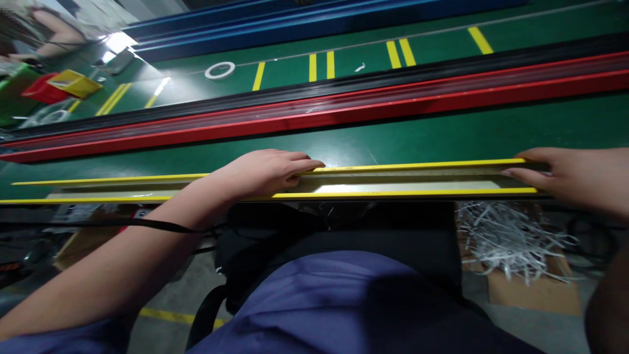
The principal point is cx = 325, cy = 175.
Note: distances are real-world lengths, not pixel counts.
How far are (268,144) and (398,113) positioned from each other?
11.68 inches

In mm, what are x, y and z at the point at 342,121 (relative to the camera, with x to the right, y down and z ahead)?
(35, -150, 316)

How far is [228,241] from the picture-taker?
0.436m

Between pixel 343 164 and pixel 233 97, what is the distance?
344 millimetres

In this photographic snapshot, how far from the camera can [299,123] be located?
326 mm

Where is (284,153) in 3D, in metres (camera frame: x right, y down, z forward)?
(-0.063, -0.045, 0.233)

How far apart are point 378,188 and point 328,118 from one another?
8.29 inches

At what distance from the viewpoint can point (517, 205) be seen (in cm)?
69.4

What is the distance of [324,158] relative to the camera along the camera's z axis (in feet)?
1.073

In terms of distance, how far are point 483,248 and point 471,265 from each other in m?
0.106

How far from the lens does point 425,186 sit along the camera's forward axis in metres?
0.264

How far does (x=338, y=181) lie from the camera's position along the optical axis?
0.971 feet

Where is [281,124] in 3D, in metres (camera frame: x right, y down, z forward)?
(-0.097, -0.149, 0.335)

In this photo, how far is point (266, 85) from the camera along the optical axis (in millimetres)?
447

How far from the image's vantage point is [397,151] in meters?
0.308

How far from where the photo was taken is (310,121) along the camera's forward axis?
12.59 inches
